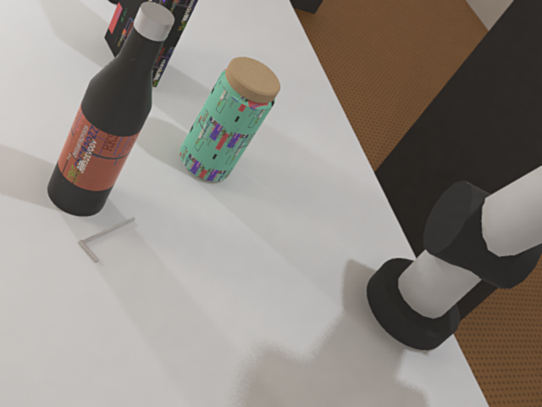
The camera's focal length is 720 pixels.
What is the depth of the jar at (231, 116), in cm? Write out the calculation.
Actual span ≈ 15.0 cm
Edge pixels: (199, 176), (261, 63)
Span in the image = √((261 − 199)² + (176 − 63)²) = 129 px
Depth = focal length × actual span ÷ span in the image = 720 × 15.0 ÷ 129 = 83.7 cm
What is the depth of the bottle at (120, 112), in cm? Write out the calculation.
Actual span ≈ 5.7 cm
Edge pixels: (85, 95), (143, 123)
Span in the image = √((143 − 85)² + (123 − 95)²) = 64 px
Depth = focal length × actual span ÷ span in the image = 720 × 5.7 ÷ 64 = 64.1 cm
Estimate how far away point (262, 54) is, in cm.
111.8
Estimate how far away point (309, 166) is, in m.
0.976
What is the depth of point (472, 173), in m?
2.292
